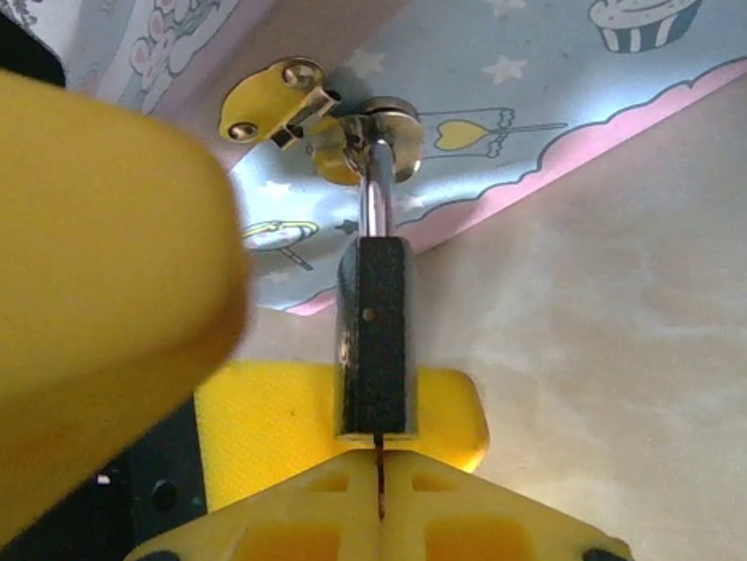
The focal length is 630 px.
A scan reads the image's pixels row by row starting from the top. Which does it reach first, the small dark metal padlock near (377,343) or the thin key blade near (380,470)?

the small dark metal padlock

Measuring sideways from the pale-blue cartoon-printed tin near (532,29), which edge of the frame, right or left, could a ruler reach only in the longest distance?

left

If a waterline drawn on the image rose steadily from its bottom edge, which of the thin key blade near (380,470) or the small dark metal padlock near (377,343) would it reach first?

the thin key blade

